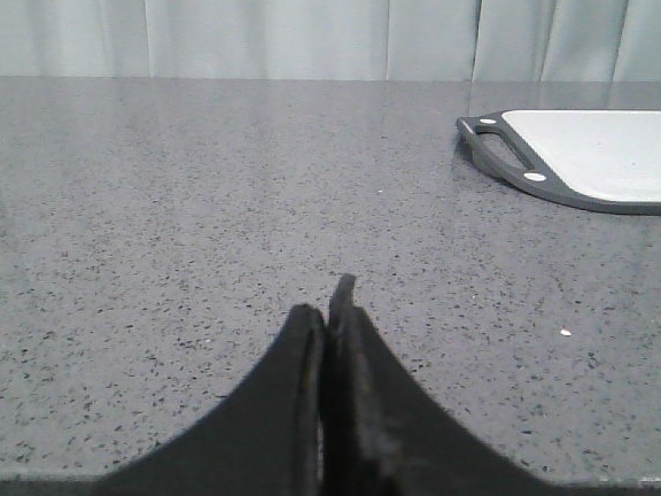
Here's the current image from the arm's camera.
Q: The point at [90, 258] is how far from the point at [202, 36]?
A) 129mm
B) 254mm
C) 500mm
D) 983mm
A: C
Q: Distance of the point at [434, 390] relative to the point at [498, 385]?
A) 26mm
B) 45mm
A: A
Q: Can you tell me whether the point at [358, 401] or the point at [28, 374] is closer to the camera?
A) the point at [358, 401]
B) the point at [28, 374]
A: A
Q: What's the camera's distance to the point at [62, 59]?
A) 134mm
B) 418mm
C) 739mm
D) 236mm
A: C
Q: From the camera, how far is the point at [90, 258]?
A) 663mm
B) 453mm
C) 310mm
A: C
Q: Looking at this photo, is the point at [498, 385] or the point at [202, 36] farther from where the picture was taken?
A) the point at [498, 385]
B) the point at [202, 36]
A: B
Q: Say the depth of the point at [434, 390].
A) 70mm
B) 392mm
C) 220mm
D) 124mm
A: C
